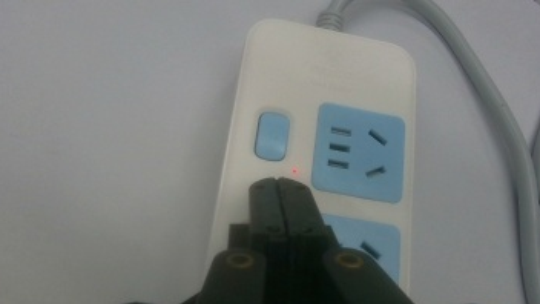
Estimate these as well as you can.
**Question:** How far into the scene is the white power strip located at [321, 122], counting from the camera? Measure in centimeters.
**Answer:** In camera coordinates, the white power strip located at [321, 122] has a depth of 12.6 centimeters.

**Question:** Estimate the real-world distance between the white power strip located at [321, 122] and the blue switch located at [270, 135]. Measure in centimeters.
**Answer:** Measured in 3D, the distance from the white power strip located at [321, 122] to the blue switch located at [270, 135] is 2.0 centimeters.

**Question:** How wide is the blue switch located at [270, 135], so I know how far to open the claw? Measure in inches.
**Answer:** To grasp the blue switch located at [270, 135], the gripper must open about 0.4 inches.

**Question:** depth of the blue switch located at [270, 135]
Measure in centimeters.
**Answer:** From the lens, the blue switch located at [270, 135] is about 12.3 centimeters away.

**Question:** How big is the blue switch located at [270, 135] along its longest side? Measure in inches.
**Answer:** The object referred to as the blue switch located at [270, 135] is roughly 0.7 inches long.

